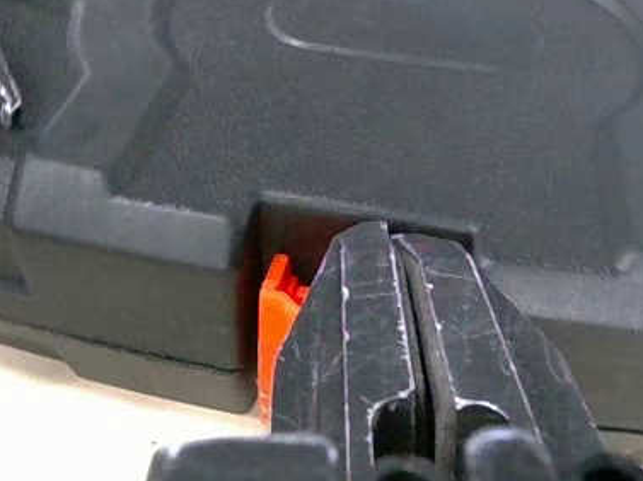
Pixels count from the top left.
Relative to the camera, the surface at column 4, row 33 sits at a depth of 135 millimeters.
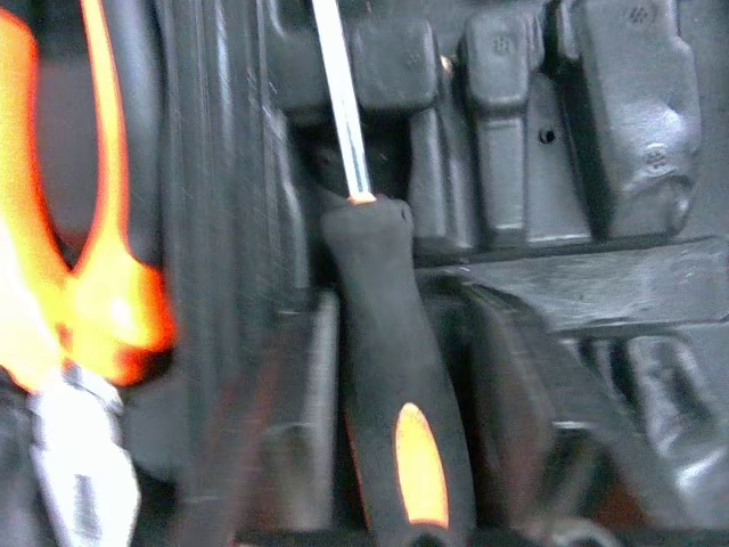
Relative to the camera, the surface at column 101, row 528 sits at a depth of 95 millimeters.
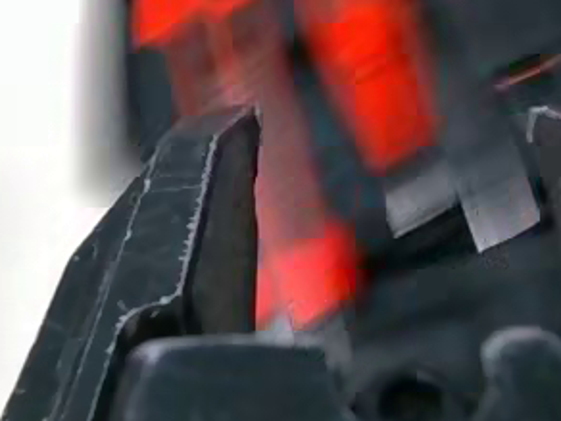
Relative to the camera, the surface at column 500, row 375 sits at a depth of 61 millimeters.
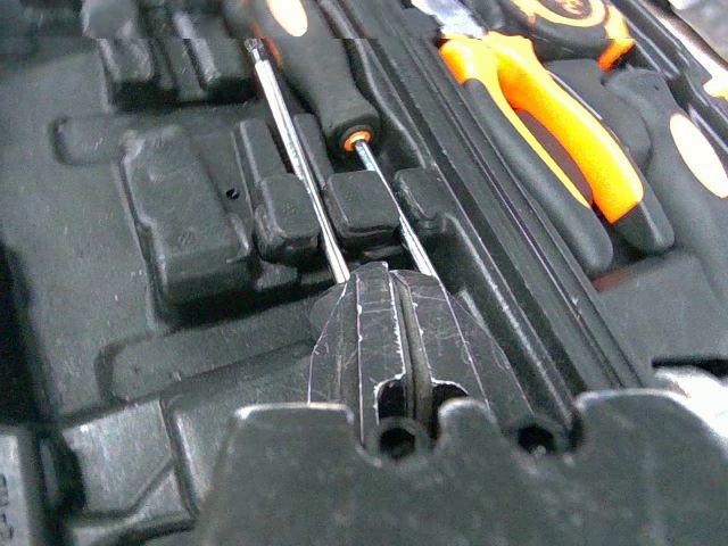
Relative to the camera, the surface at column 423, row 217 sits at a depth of 129 millimeters.
